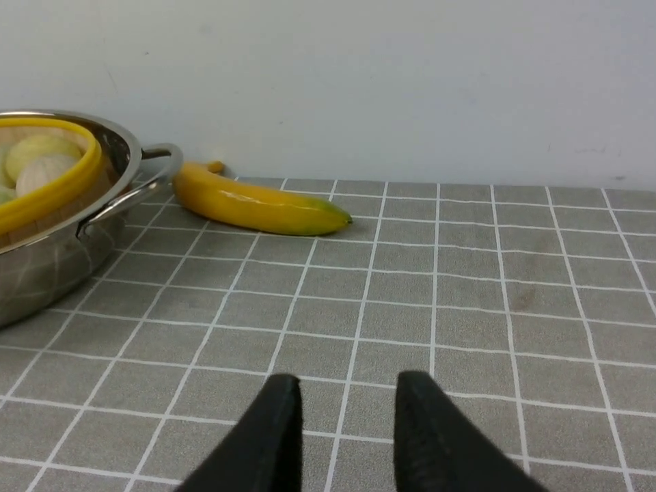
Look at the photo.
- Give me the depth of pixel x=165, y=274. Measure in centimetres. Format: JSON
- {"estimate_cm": 46.5}
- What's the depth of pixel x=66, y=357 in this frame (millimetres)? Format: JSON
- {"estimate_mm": 388}
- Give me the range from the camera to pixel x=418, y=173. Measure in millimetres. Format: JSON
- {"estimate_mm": 589}
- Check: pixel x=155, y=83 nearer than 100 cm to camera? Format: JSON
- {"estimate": true}
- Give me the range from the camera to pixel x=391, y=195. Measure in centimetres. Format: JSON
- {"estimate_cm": 56.7}
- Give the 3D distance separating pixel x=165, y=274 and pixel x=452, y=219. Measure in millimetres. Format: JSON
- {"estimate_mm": 239}
